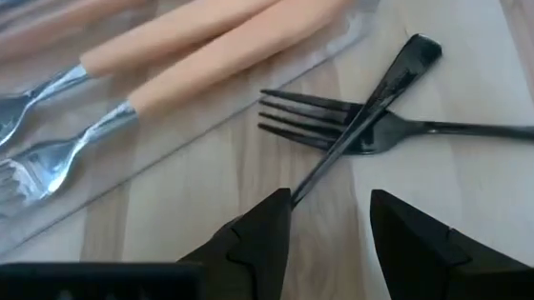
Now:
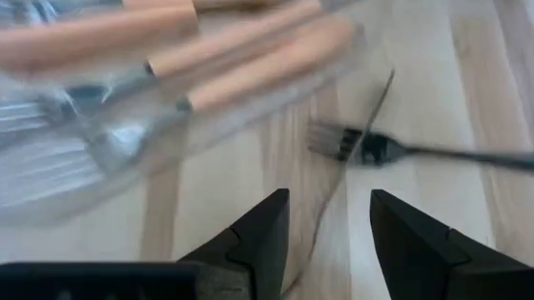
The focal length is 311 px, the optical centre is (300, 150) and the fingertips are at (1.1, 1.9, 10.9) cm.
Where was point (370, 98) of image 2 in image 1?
[382, 75]
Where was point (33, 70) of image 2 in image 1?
out of view
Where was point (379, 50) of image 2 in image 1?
[394, 18]
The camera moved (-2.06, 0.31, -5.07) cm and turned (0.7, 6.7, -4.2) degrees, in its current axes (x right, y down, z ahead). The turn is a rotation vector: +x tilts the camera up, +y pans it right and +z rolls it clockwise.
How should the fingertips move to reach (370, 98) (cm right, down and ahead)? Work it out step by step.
Same point in image 1: (382, 75)
Lens distortion: small
Without the rotation = (382, 75) rotated by (-0.7, -6.7, 4.2) degrees = (349, 85)
Parallax in x = 349 - 370 = -21 px
Pixels from centre = 349 - 300 = 49 px
Depth = (focal length · move right - pixels from centre · move ahead) / parallax = (311 · (-2.06) - 49 · (-5.07)) / (-21) = (-640.66 - (-248.43)) / (-21) = -392.23 / (-21) = 18.7 cm
Right of the camera = (x - centre x) · depth / focal length = (370 - 300) · 18.7 / 311 = 4.2 cm
Down from the camera = (y - centre y) · depth / focal length = (98 - 150) · 18.7 / 311 = -3.1 cm
From the fingertips = (right, down, depth) - fingertips = (4.2, -3.1, 18.7) - (1.1, 1.9, 10.9) = (3.1, -5.0, 7.8) cm
Is that point where the fingertips would close? no
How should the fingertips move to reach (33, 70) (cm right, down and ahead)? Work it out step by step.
Same point in image 1: out of view, so can't triangulate
Depth by eye ≈ 15.8 cm
Right of the camera = (x - centre x) · depth / focal length = (33 - 300) · 15.8 / 311 = -13.6 cm
Down from the camera = (y - centre y) · depth / focal length = (70 - 150) · 15.8 / 311 = -4.1 cm
From the fingertips = (right, down, depth) - fingertips = (-13.6, -4.1, 15.8) - (1.1, 1.9, 10.9) = (-14.7, -6.0, 4.9) cm
Is that point where the fingertips would close? no
